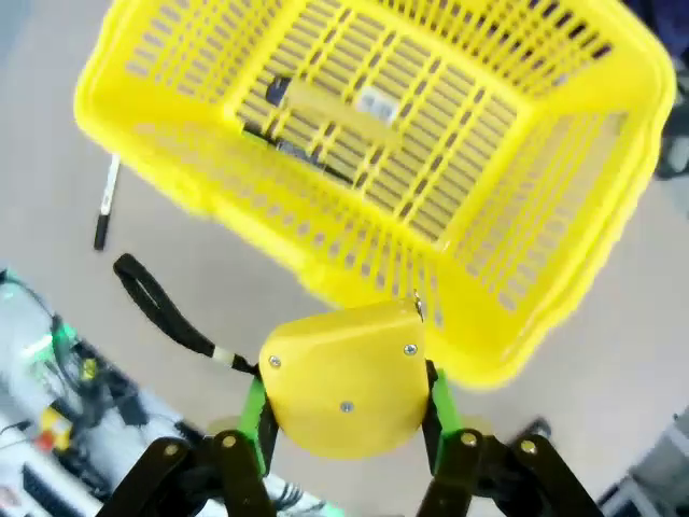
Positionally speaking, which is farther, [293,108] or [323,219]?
[293,108]

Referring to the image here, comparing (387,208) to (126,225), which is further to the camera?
(126,225)

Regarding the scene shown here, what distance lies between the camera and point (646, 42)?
0.542ft

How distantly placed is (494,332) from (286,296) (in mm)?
242

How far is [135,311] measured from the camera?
44.5cm

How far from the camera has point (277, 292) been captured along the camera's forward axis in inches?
16.64

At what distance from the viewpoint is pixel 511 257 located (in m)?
0.275

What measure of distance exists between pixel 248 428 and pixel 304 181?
0.928 feet

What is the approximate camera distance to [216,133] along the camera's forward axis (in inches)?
13.27

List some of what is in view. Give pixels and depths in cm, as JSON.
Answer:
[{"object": "thin black pen", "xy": [296, 148], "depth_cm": 38.0}, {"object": "tape measure", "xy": [345, 377], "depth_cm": 11.9}, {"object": "basket", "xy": [603, 139], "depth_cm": 21.9}, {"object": "yellow-and-black utility knife", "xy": [333, 109], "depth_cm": 35.7}]

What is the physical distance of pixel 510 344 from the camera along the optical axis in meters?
0.220

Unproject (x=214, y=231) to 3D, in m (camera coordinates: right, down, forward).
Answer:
(-0.144, -0.040, 0.414)

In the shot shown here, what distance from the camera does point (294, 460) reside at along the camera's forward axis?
0.470m

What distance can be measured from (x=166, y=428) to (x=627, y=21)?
33.75 inches

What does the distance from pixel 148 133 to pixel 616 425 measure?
64.0cm

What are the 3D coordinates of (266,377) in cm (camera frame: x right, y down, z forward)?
(-2.5, 3.5, 12.0)

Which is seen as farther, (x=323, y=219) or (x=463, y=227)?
(x=463, y=227)

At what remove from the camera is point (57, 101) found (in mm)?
396
